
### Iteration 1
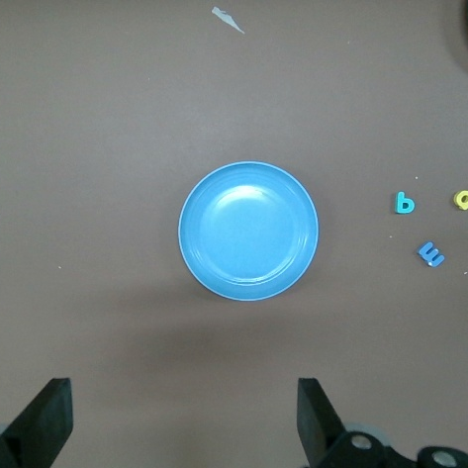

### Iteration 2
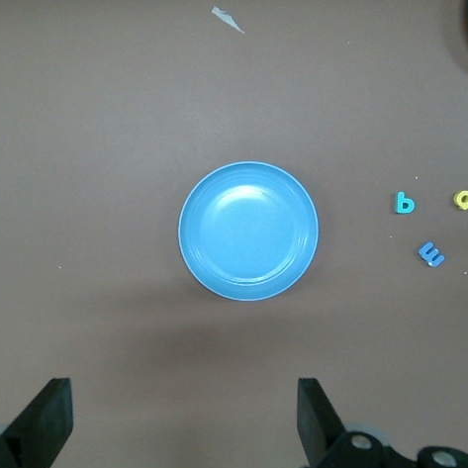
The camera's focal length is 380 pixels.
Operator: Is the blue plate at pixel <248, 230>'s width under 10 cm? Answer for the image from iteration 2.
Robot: nope
